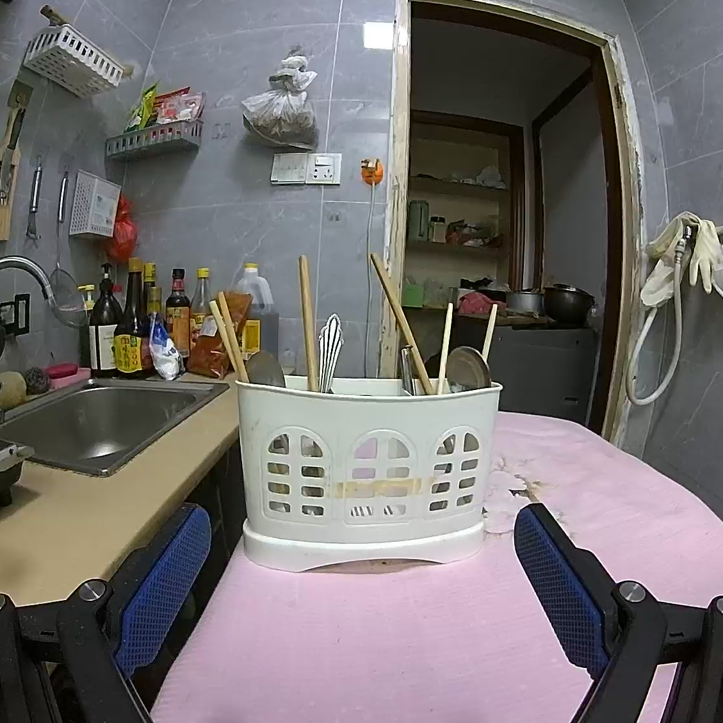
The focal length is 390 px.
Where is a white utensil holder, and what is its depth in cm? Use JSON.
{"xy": [365, 471], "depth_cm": 24.3}
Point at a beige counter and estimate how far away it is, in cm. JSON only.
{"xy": [56, 522], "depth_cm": 25.0}
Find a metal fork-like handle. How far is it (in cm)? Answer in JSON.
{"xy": [330, 348], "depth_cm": 30.0}
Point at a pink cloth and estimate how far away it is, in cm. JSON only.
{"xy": [419, 657], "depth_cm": 18.1}
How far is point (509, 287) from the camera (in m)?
2.058
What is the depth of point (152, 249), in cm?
89.5
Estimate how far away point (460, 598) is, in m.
0.230
